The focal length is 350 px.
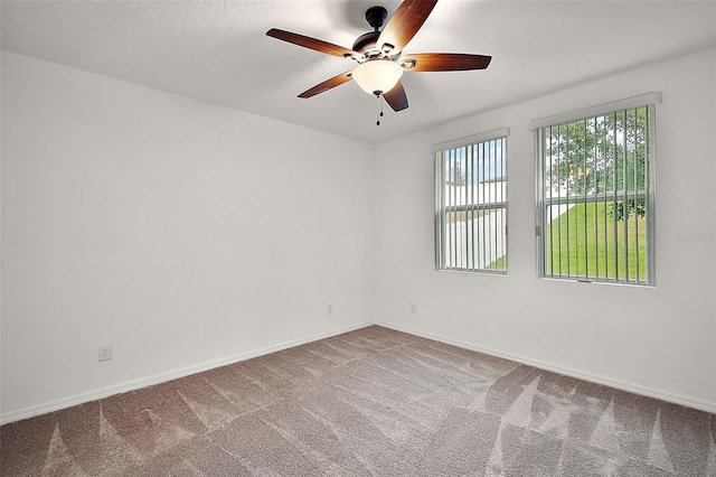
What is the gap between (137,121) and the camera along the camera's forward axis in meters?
2.90

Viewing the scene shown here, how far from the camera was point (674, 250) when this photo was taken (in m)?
2.56

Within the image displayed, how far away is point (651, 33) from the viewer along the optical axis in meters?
2.21

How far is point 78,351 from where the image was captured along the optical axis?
2.63m

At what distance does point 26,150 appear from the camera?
2443mm

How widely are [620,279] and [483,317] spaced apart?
1.28 m

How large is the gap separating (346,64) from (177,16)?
1112mm

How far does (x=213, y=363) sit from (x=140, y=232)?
4.53 ft

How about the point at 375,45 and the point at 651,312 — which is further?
the point at 651,312

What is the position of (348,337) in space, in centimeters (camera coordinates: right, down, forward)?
(-12, 121, 422)

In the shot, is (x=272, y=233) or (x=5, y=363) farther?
(x=272, y=233)

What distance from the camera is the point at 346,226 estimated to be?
4.53 metres

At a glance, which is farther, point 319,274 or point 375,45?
point 319,274

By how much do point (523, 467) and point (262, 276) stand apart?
278 centimetres

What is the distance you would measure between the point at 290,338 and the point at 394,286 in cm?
153

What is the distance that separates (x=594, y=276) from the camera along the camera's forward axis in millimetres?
2967

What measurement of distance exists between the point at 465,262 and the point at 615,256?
4.58 feet

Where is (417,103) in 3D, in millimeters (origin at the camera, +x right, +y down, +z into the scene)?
(583, -1312, 3359)

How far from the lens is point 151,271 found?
2.98 m

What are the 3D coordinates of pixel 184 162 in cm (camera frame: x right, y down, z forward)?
(-159, -69, 316)

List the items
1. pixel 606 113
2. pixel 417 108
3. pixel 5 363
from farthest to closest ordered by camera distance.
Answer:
pixel 417 108 → pixel 606 113 → pixel 5 363

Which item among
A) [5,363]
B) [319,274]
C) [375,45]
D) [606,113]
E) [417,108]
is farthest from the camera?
[319,274]

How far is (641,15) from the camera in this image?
79.6 inches
